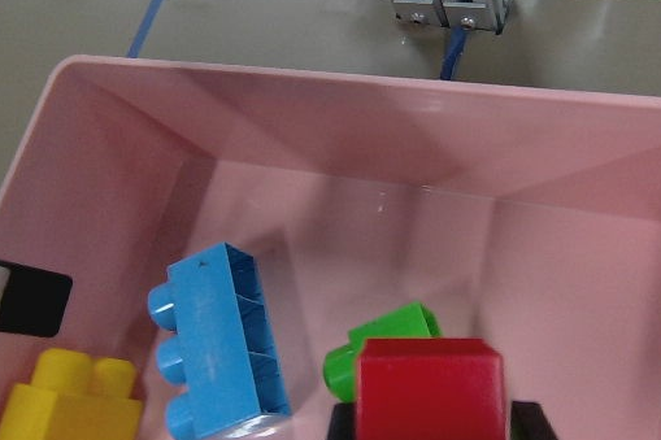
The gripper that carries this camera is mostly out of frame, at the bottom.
- jaw tip to the red block seen at column 430, row 405 distance: 2 inches
- fingertips to the yellow block seen at column 72, row 421 along approach axis: 5 inches
- the yellow block seen at column 72, row 421 horizontal side vs hand: left
